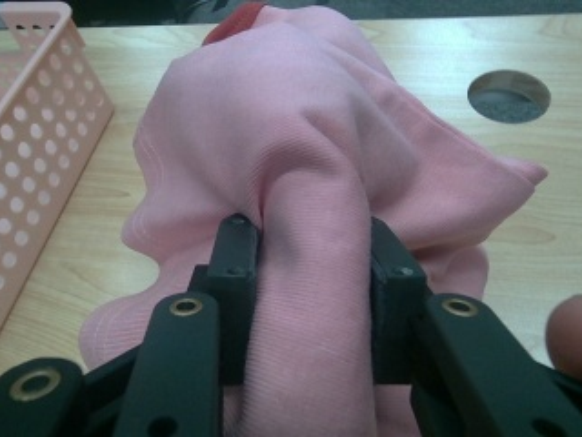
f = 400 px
- Roughly how far is the spot at pixel (453,48) from the spot at pixel (361,206) in the actual scene?
- around 11 inches
- For this image, is the pink cloth seen at (310,182) less than 2 inches away from the camera? (yes/no)
- no
- which one closer to camera, the spot at pixel (333,403) or the spot at pixel (453,48)?
- the spot at pixel (333,403)
- Tell me how far into the scene the spot at pixel (361,206) sits, measured from the camera.
- around 3 inches
- Compared with the spot at pixel (217,326), is the spot at pixel (55,283) farther from the camera? (yes/no)
- yes
- What's the depth to the spot at pixel (361,275)?
- around 3 inches
